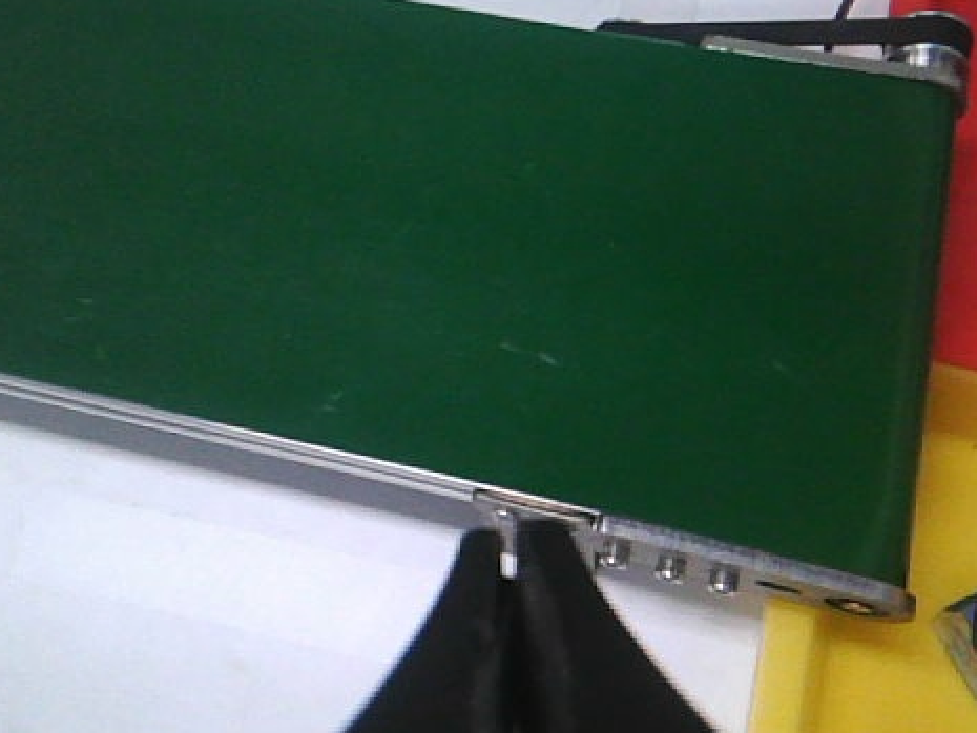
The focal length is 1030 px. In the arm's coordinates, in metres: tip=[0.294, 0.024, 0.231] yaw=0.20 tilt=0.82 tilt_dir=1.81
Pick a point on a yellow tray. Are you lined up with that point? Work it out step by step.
Yellow tray: at (870, 727)
Going straight down, the gripper lands at: (560, 731)
Error right in the image: about 0.090 m
Error up in the image: about 0.005 m
Image right, in the arm's axes = (cos(yaw), sin(yaw)) = (cos(0.20), sin(0.20)) = (0.980, 0.199)
Image up, in the arm's axes = (-sin(yaw), cos(yaw)) = (-0.199, 0.980)
Move = error right * image right + error up * image up = 0.090 * (0.980, 0.199) + 0.005 * (-0.199, 0.980) = (0.087, 0.023) m
New position = tip + move = (0.294, 0.024) + (0.087, 0.023) = (0.381, 0.047) m
Distance to move = sqrt(0.087^2 + 0.023^2) = 0.090 m
Lined up (within 0.02 m)? 0.090 >= 0.02, so no
